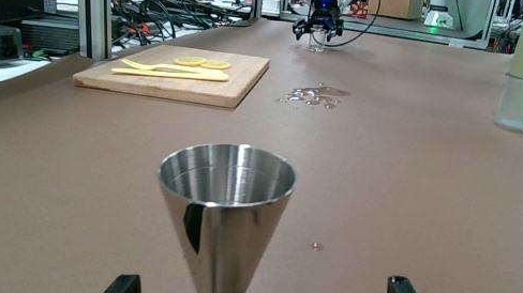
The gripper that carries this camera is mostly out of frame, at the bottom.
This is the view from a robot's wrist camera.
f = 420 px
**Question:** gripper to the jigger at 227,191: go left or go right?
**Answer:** Left

